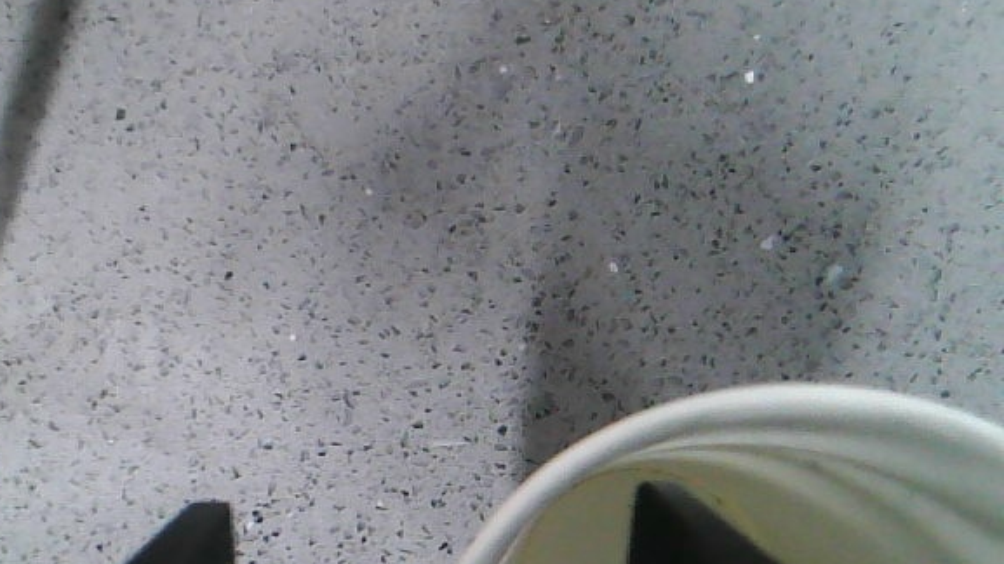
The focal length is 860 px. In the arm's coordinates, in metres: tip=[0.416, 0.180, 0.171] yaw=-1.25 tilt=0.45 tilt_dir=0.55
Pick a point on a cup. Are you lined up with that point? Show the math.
Cup: at (867, 490)
Spot straight below the gripper: (431, 550)
Offset right in the picture ≈ 0.068 m
Offset up in the picture ≈ 0.007 m
Picture right, in the arm's axes = (cos(yaw), sin(yaw)) = (cos(-1.25), sin(-1.25)) = (0.315, -0.949)
Picture up, in the arm's axes = (-sin(yaw), cos(yaw)) = (0.949, 0.315)
Move = offset right · picture right + offset up · picture up = 0.068 · (0.315, -0.949) + 0.007 · (0.949, 0.315) = (0.028, -0.062) m
Goal = tip + move = (0.416, 0.180) + (0.028, -0.062) = (0.444, 0.118) m
Length of the move = √(0.028² + (-0.062)²) = 0.068 m
Lined up (within 0.02 m)? 0.068 ≥ 0.02, so no
